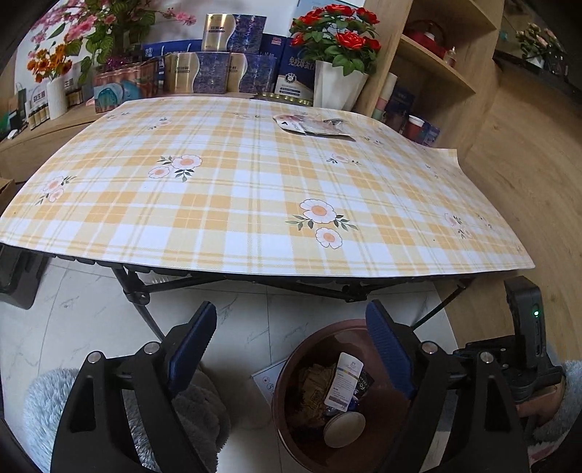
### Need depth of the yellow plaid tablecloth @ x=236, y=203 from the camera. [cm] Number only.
21.1

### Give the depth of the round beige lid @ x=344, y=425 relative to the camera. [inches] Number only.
11.7

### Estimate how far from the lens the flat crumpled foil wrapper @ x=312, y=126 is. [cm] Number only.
41.3

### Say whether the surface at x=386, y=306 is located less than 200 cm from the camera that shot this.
yes

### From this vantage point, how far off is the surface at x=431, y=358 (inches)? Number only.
2.4

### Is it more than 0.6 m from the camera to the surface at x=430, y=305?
yes

